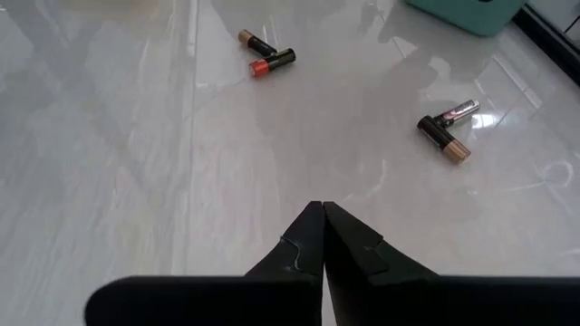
Query: Who is nearer to the camera, the point at column 469, row 221 or the point at column 415, row 19?
Result: The nearer one is the point at column 469, row 221.
Query: Camera-wise, the point at column 121, row 186 or the point at column 331, row 98, which is closer?
Result: It looks like the point at column 121, row 186 is nearer.
Query: Work out how far the point at column 108, row 234 is from the camera's viewpoint. In inches, please.
Result: It's roughly 7.9 inches from the lens.
Query: For the log: distance between the point at column 108, row 234 and the point at column 41, row 180 (inches)?
Result: Around 3.0 inches, point to point.
Query: So how far away from us is the point at column 41, row 180 in this picture (inches)?
Result: Somewhere near 8.7 inches.
